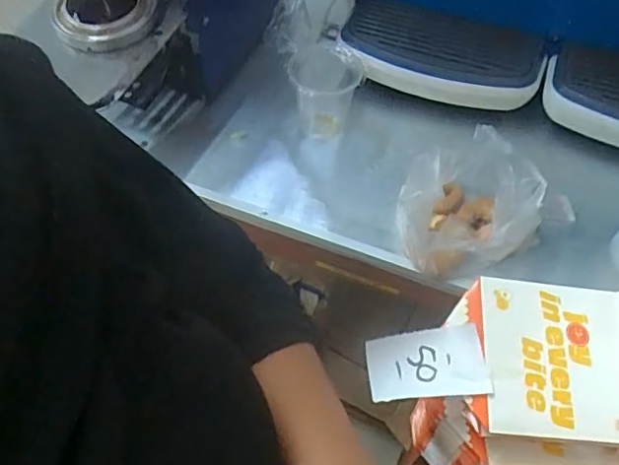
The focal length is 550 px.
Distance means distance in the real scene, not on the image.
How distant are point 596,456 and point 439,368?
132mm

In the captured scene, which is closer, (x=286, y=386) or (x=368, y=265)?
(x=286, y=386)

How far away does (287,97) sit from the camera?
2.513 feet

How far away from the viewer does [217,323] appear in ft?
1.015

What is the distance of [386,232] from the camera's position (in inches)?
26.06

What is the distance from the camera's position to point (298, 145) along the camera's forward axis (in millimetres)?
714

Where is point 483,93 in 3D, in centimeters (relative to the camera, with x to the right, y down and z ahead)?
(22.0, -17.6, 70.0)

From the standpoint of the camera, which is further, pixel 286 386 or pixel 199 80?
pixel 199 80

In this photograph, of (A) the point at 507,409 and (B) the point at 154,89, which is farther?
(B) the point at 154,89

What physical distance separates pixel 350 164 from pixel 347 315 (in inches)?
17.95

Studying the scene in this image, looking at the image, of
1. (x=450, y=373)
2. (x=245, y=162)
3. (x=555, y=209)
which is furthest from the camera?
(x=245, y=162)

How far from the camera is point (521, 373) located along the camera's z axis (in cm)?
37.5

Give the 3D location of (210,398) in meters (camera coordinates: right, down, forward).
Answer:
(-0.049, 0.082, 0.273)

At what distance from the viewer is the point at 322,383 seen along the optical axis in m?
0.365

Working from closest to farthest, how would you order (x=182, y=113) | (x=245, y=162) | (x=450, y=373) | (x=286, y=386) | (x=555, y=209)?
1. (x=286, y=386)
2. (x=450, y=373)
3. (x=555, y=209)
4. (x=245, y=162)
5. (x=182, y=113)

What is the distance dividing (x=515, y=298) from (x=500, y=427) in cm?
9.0

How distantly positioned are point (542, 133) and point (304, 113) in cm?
31.1

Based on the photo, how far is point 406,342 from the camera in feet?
1.275

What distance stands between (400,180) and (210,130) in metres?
0.308

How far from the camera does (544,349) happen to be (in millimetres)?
384

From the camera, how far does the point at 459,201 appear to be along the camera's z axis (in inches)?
25.67

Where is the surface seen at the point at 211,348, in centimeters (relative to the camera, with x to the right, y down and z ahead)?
(-5.1, 6.1, 29.0)

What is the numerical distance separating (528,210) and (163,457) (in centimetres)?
44.3
